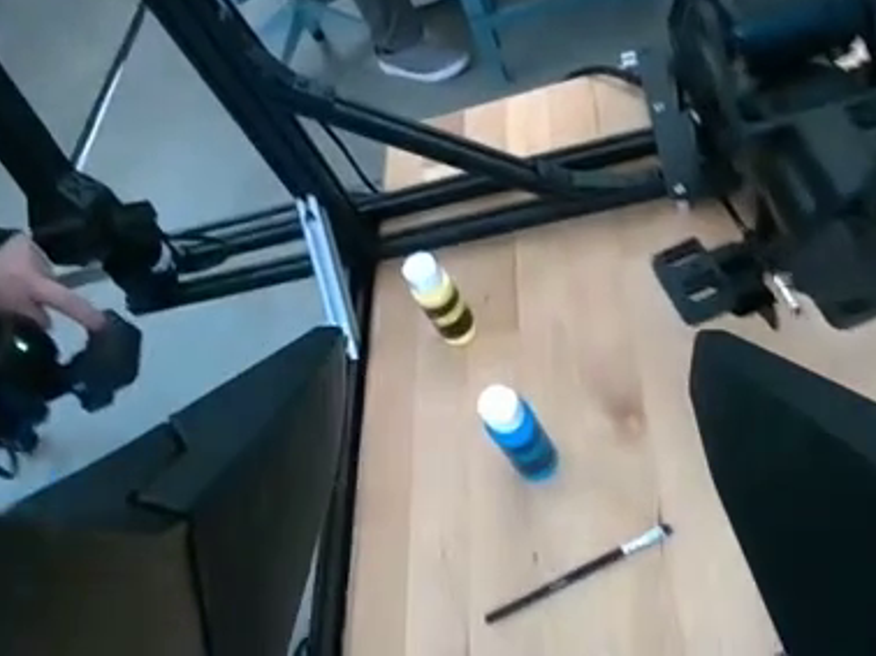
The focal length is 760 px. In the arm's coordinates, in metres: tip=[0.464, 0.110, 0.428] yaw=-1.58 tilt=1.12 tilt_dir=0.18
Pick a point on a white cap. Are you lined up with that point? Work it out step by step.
White cap: pixel (501, 413)
Going straight down, the gripper lands: below the image
Error right in the image ≈ -0.112 m
Error up in the image ≈ 0.180 m
Image right, in the arm's axes = (cos(yaw), sin(yaw)) = (cos(-1.58), sin(-1.58)) = (-0.009, -1.000)
Image up, in the arm's axes = (-sin(yaw), cos(yaw)) = (1.000, -0.009)
Move = error right * image right + error up * image up = -0.112 * (-0.009, -1.000) + 0.180 * (1.000, -0.009) = (0.181, 0.110) m
Goal = tip + move = (0.464, 0.110) + (0.181, 0.110) = (0.645, 0.220) m
Length of the move = sqrt(0.181^2 + 0.110^2) = 0.212 m
Lined up (within 0.02 m)? 0.212 >= 0.02, so no
